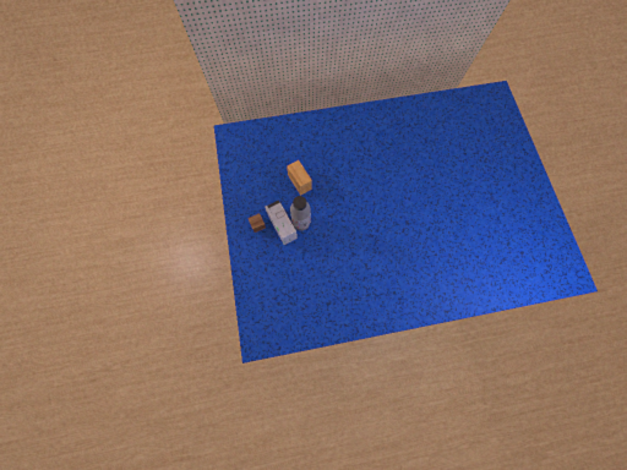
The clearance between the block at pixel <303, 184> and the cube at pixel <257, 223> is 11.9 cm.
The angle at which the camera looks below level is 74°.
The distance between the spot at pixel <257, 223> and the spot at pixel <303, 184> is 14.9 cm.
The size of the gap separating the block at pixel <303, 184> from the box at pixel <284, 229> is 6.4 cm.
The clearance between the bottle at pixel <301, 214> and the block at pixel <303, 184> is 5.2 cm.
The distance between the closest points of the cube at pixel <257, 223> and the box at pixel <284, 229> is 1.8 cm.
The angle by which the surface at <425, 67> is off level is 90°.
